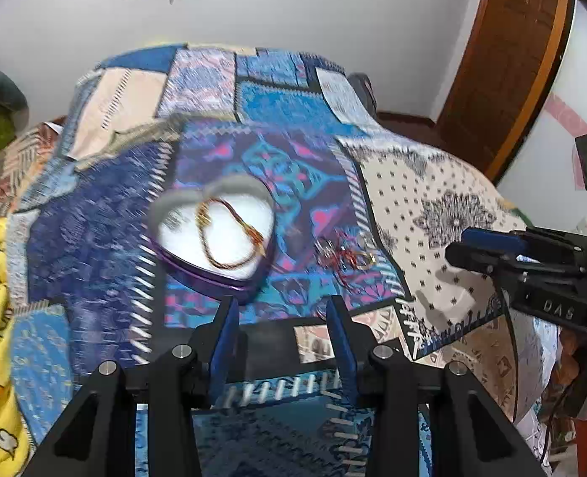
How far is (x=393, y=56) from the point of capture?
1.34m

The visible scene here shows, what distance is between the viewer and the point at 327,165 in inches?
10.78

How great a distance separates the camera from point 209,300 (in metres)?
0.17

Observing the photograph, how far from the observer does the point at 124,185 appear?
8.48 inches

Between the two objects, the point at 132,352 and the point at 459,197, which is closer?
the point at 132,352

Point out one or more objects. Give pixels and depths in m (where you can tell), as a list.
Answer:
- purple heart-shaped box (216, 236): 0.181 m
- wooden door (505, 64)

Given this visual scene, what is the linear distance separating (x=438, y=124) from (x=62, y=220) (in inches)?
95.06

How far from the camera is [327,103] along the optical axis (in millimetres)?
584

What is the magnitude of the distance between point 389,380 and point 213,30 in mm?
1489

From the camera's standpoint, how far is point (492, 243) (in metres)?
0.16

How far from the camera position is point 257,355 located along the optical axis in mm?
151

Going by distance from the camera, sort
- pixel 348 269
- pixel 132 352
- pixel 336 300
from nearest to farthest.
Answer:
pixel 336 300 < pixel 132 352 < pixel 348 269

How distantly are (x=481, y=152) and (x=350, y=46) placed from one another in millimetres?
1215

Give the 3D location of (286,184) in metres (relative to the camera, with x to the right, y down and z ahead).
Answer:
(-0.007, -0.053, 0.247)

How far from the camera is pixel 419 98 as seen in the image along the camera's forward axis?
170.5 cm

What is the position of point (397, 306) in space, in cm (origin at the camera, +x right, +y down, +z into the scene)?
(8.7, 5.7, 19.9)

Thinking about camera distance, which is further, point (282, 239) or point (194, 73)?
point (194, 73)

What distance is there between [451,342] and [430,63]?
210.4 cm
